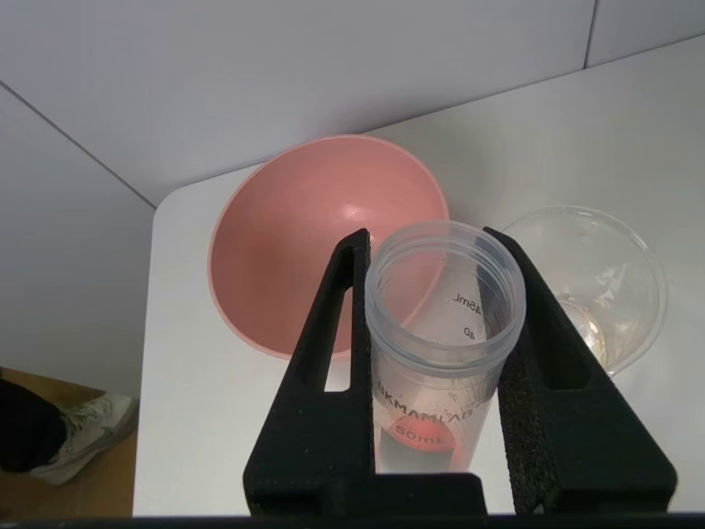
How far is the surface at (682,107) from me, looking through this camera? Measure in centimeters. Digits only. 33.1
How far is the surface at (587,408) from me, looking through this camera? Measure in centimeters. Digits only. 7.1
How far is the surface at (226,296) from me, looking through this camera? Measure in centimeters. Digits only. 30.0
